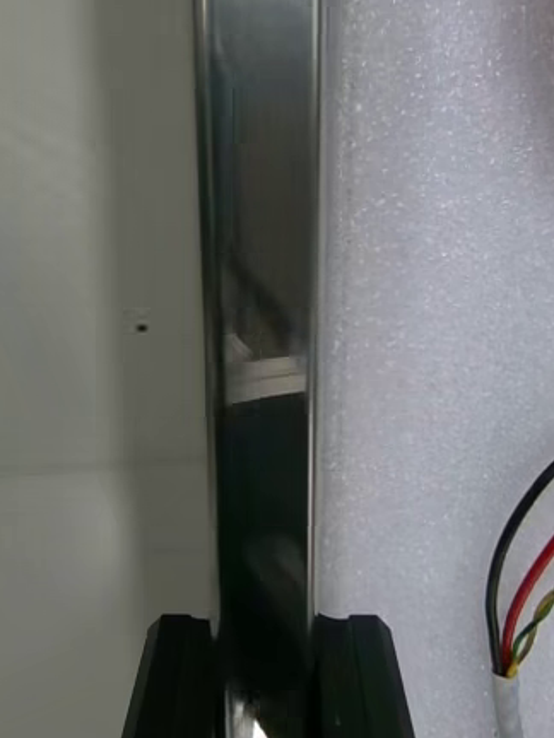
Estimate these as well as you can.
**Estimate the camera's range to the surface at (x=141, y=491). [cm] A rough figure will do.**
Around 12cm

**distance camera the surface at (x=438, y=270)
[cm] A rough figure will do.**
Around 12cm

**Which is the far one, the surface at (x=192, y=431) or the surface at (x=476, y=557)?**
The surface at (x=476, y=557)

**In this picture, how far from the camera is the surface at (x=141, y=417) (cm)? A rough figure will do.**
Around 12cm

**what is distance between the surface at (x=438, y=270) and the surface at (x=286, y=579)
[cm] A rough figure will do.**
Around 6cm

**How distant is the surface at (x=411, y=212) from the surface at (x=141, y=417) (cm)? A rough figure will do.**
Around 6cm

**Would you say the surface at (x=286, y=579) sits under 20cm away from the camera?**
Yes

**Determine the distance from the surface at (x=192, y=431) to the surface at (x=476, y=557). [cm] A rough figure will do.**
Around 7cm

